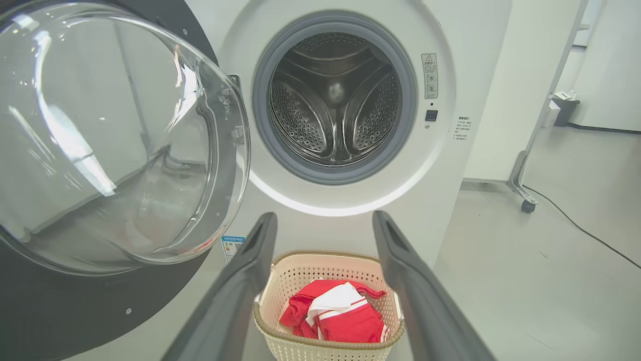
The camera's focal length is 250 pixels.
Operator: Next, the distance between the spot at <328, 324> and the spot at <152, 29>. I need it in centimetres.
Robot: In the real scene, the spot at <328, 324> and the spot at <152, 29> are separated by 53.4 cm, point to point.
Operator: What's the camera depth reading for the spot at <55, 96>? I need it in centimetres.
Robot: The range from the camera to the spot at <55, 96> is 17.9 cm.
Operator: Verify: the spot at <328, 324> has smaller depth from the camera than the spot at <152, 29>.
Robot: No
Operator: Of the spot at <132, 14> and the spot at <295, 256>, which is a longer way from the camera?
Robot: Seen from the camera, of the spot at <132, 14> and the spot at <295, 256> the further one is the spot at <295, 256>.
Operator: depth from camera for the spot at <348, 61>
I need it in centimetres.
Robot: The range from the camera to the spot at <348, 61> is 72.6 cm.
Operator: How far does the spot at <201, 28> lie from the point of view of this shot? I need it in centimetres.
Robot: From the lens, the spot at <201, 28> is about 36.6 cm away.
